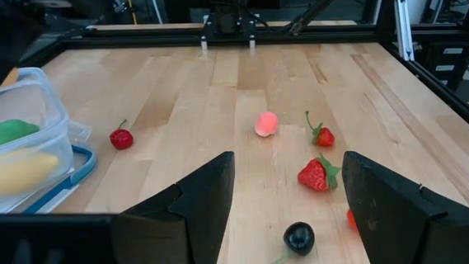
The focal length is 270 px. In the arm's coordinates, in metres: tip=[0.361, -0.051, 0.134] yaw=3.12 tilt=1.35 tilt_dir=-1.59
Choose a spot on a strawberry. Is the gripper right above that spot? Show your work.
Strawberry: pixel (316, 176)
Where the gripper would land: below the image
Error right in the image ≈ 0.040 m
Error up in the image ≈ 0.112 m
Image right, in the arm's axes = (cos(yaw), sin(yaw)) = (cos(3.12), sin(3.12)) = (-1.000, 0.022)
Image up, in the arm's axes = (-sin(yaw), cos(yaw)) = (-0.022, -1.000)
Move = error right * image right + error up * image up = 0.040 * (-1.000, 0.022) + 0.112 * (-0.022, -1.000) = (-0.042, -0.111) m
New position = tip + move = (0.361, -0.051) + (-0.042, -0.111) = (0.319, -0.162) m
Distance to move = sqrt((-0.042)^2 + (-0.111)^2) = 0.119 m
Lined up (within 0.02 m)? 0.119 >= 0.02, so no
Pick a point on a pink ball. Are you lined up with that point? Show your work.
Pink ball: pixel (266, 124)
Where the gripper would land: below the image
Error right in the image ≈ -0.010 m
Error up in the image ≈ 0.199 m
Image right, in the arm's axes = (cos(yaw), sin(yaw)) = (cos(3.12), sin(3.12)) = (-1.000, 0.022)
Image up, in the arm's axes = (-sin(yaw), cos(yaw)) = (-0.022, -1.000)
Move = error right * image right + error up * image up = -0.010 * (-1.000, 0.022) + 0.199 * (-0.022, -1.000) = (0.006, -0.199) m
New position = tip + move = (0.361, -0.051) + (0.006, -0.199) = (0.367, -0.250) m
Distance to move = sqrt(0.006^2 + (-0.199)^2) = 0.199 m
Lined up (within 0.02 m)? 0.199 >= 0.02, so no
